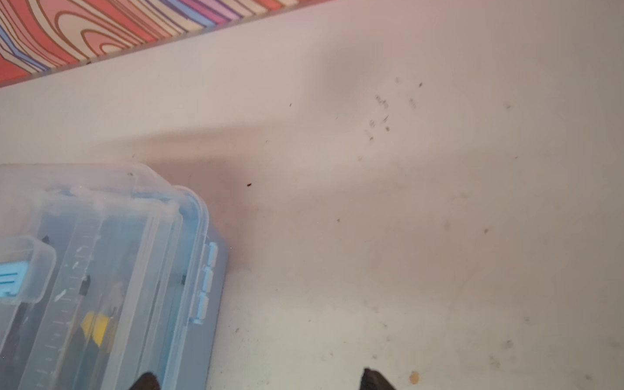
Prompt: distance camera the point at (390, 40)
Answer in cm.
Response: 35 centimeters

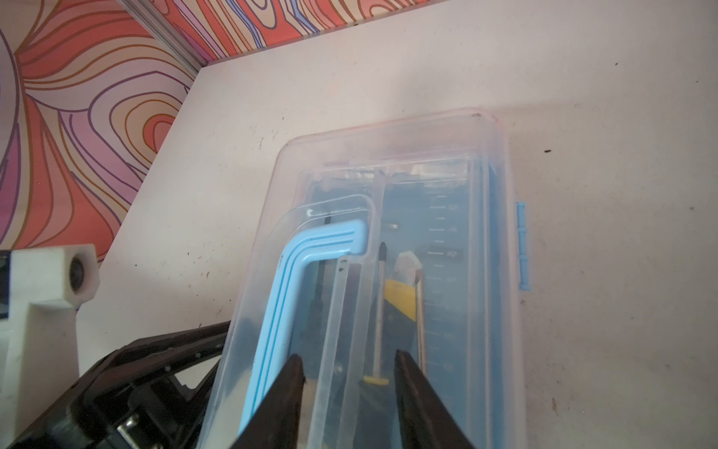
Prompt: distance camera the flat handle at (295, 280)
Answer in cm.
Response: 14 centimeters

